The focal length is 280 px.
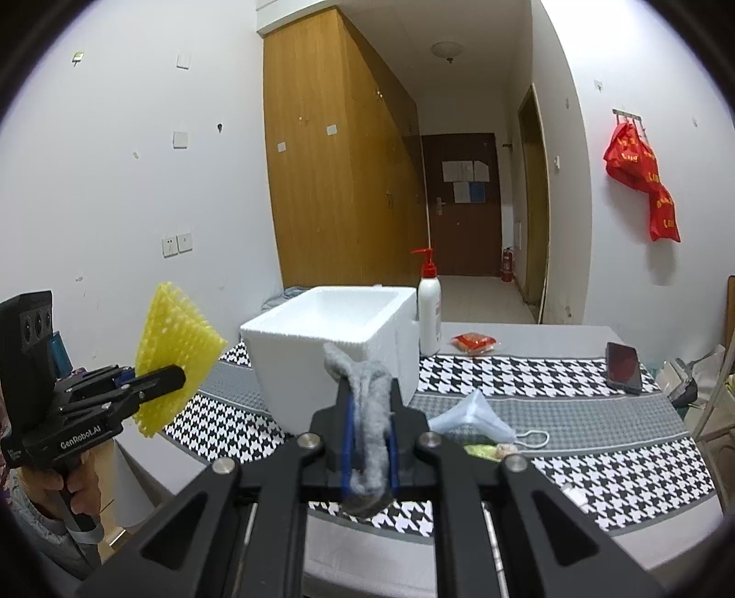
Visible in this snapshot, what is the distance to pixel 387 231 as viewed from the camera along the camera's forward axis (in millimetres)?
2073

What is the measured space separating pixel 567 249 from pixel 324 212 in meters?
1.506

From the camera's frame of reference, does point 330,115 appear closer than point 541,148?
Yes

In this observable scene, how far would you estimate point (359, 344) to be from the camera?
25.0 cm

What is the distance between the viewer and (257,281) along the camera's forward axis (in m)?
1.609

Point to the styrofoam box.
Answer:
(318, 359)

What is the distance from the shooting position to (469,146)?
3.150 meters

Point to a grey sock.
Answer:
(368, 400)

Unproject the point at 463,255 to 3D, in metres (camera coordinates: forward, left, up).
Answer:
(3.758, -1.336, 0.804)

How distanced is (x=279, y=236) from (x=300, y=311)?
1501mm

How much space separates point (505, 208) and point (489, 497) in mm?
4000

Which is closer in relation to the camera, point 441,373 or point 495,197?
point 441,373

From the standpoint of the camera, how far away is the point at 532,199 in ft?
7.360

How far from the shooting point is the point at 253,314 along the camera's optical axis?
1592 millimetres

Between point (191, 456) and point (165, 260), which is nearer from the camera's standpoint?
point (191, 456)

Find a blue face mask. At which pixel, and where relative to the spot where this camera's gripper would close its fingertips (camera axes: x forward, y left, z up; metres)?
(473, 416), offset (0.140, -0.110, -0.073)

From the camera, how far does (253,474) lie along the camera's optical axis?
0.065 m

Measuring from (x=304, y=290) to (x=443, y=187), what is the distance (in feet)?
9.010

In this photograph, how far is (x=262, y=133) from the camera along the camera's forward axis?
4.792ft

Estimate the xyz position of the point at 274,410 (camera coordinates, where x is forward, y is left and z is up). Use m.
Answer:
(0.347, 0.125, -0.129)
